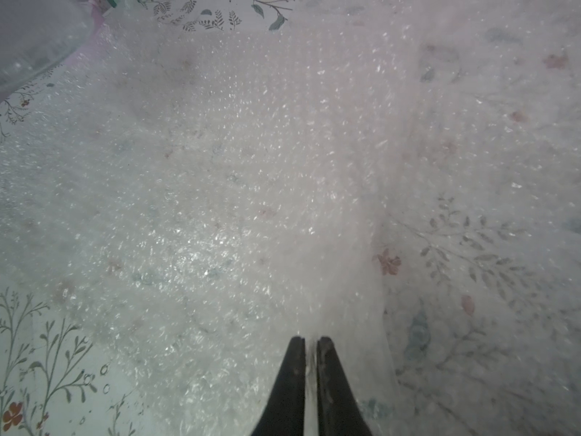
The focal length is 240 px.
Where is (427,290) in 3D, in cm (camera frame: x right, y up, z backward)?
(8.3, -4.1, -14.1)

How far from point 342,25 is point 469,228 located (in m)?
0.236

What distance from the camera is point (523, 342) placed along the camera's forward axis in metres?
0.119

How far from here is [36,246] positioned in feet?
0.813

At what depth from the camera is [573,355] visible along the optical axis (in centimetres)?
11.1

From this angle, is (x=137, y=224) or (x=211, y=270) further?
(x=137, y=224)

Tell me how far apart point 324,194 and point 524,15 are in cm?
23.7

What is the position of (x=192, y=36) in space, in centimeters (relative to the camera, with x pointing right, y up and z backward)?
(-12.7, 22.2, -32.8)

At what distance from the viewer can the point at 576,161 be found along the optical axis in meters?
0.142

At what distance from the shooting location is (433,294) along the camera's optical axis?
139mm

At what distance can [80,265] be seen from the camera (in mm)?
224

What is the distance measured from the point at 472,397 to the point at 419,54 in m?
0.246

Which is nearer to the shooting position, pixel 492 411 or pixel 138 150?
pixel 492 411

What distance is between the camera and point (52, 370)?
192 millimetres

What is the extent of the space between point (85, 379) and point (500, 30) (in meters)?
0.417

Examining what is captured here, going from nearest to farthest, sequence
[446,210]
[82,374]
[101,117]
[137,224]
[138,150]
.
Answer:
[446,210] → [82,374] → [137,224] → [138,150] → [101,117]

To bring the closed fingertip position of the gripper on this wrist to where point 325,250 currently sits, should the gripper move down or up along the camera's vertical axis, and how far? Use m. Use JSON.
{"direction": "up", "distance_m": 0.029}

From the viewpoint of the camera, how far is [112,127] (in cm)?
29.4

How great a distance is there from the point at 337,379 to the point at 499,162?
0.175 meters

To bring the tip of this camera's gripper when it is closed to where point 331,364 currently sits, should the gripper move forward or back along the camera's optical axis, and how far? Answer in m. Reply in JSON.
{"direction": "back", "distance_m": 0.018}

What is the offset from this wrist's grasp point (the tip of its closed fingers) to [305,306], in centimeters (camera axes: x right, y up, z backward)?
(0.2, -0.4, -6.2)

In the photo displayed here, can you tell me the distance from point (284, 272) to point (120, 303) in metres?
0.129

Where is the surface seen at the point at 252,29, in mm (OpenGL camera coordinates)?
(-44, 215, -299)

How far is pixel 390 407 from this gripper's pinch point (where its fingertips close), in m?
0.069

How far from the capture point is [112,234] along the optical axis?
0.228m

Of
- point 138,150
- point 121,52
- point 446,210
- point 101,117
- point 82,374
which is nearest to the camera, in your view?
point 446,210

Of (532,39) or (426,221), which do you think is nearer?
(426,221)
